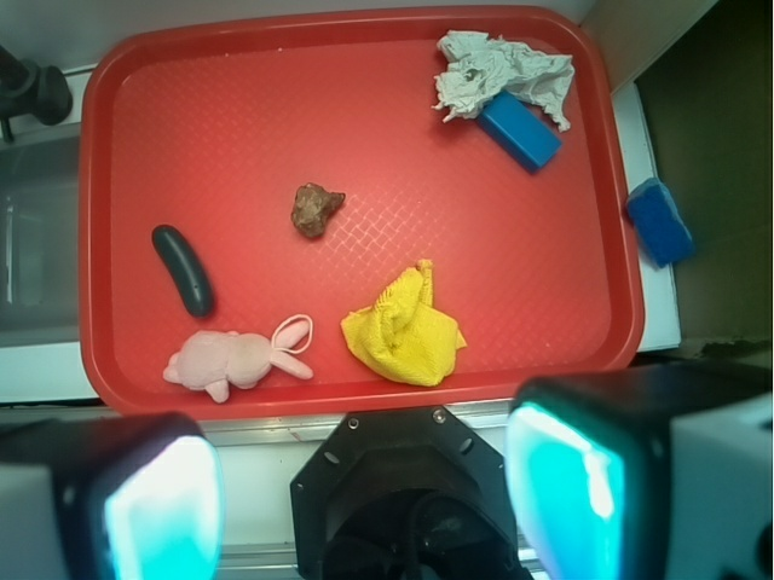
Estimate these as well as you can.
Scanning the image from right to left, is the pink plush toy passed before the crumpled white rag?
no
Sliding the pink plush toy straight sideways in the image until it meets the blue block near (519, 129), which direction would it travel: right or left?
right
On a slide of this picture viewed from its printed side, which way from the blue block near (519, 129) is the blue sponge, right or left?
right
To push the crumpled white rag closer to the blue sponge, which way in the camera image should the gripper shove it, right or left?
right
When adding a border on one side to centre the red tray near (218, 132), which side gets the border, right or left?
left
